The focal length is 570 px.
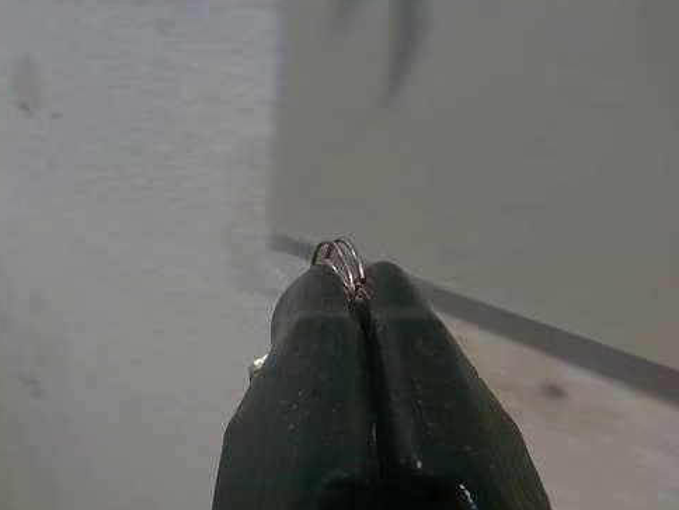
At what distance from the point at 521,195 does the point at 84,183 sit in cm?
21.4

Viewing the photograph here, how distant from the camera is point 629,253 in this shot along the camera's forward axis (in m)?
0.133

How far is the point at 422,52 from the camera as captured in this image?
14.7 cm

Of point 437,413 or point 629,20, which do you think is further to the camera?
point 629,20

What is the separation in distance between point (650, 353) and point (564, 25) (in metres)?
0.077

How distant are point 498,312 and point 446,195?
35 mm

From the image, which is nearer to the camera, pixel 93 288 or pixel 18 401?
pixel 93 288

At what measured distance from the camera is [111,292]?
0.945 feet

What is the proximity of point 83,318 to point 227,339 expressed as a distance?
0.411ft

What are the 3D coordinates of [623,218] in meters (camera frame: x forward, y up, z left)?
(0.131, 0.008, -0.063)

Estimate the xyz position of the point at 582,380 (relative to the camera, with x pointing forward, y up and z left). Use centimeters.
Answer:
(15.1, -3.2, -6.3)

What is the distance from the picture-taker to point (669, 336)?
0.134 metres

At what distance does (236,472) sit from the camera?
0.059 m

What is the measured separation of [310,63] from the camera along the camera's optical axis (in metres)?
0.171

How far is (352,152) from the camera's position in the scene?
0.171 m

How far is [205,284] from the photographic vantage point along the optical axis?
0.237 meters

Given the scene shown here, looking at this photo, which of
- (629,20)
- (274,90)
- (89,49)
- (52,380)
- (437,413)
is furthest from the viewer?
(52,380)

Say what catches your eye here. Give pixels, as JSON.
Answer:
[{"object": "key ring", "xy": [340, 262]}]
